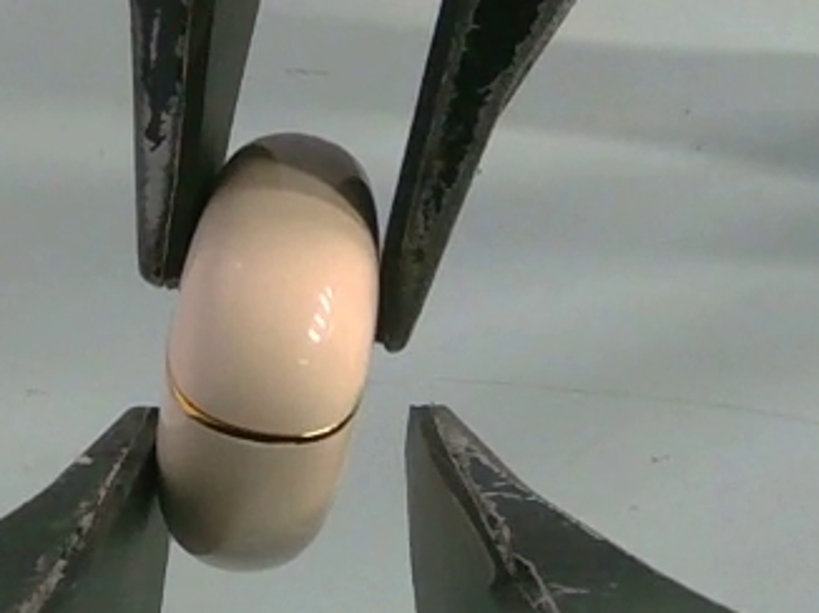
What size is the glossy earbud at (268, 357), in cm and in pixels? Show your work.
Physical span: about 5.2 cm
Opposite edges: (233, 569), (305, 138)
Span in pixels = sqrt((305 - 233)^2 + (569 - 138)^2) = 437 px
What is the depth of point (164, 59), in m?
0.12
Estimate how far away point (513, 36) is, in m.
0.11
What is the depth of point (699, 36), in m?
0.60
